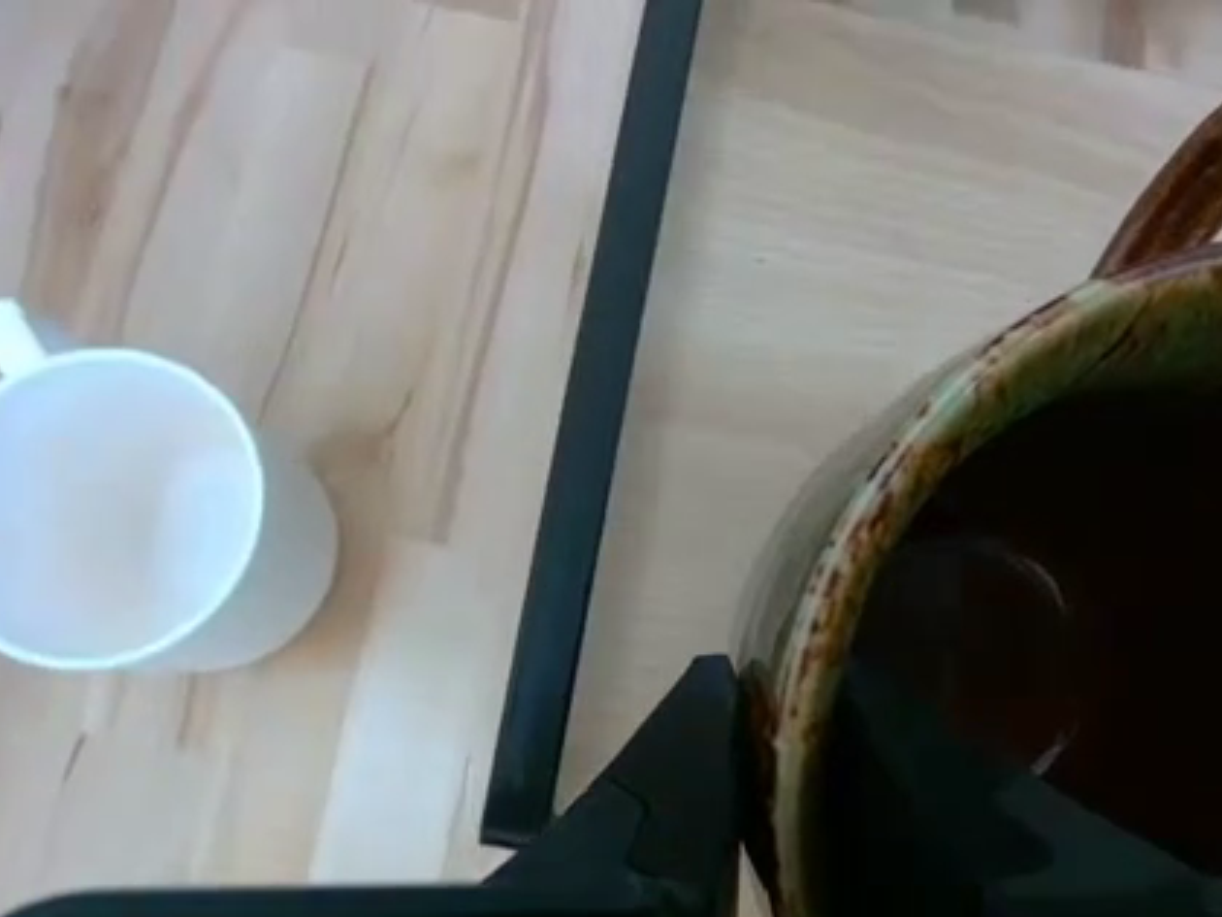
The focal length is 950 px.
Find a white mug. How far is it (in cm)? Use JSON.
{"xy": [97, 510], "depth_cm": 29.2}
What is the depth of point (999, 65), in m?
0.227
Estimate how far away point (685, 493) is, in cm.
20.2
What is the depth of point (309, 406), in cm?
35.0
